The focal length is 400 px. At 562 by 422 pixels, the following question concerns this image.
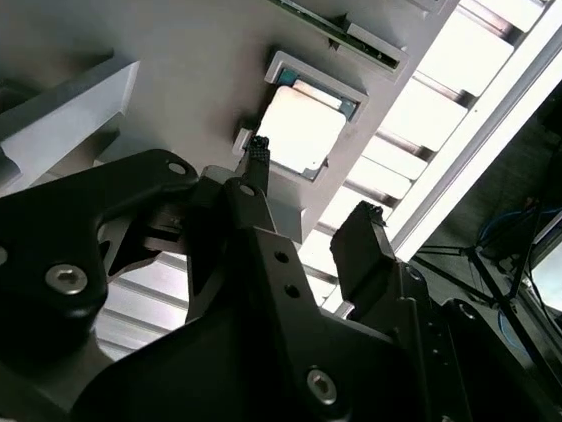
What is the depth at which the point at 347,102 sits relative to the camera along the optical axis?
0.22 m

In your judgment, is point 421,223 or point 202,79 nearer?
point 202,79

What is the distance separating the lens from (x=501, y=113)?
0.24m

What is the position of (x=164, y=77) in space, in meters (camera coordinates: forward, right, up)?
(0.228, -0.067, 0.076)

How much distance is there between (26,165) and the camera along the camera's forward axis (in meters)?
0.14

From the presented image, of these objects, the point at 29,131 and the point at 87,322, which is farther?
the point at 29,131

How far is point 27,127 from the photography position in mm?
134

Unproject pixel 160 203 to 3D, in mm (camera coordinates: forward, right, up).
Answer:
(101, -31, 2)

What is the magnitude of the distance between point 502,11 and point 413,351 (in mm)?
210

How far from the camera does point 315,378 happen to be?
6.4 cm

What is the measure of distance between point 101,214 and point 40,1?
0.19 metres

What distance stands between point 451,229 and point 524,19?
1.17 metres

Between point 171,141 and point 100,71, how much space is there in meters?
0.06

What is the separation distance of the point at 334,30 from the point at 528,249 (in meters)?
1.04

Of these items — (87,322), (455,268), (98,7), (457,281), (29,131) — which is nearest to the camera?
(87,322)

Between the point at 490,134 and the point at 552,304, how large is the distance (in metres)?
1.33

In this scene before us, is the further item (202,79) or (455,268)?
(455,268)

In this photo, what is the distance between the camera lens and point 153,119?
0.791 ft

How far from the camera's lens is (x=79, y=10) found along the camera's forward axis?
0.692ft

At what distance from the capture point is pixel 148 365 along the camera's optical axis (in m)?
0.06

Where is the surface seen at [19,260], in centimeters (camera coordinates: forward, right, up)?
(6.5, -4.3, -0.8)

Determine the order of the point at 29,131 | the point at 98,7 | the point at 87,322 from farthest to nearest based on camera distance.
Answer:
the point at 98,7 > the point at 29,131 > the point at 87,322

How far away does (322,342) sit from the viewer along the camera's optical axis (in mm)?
71
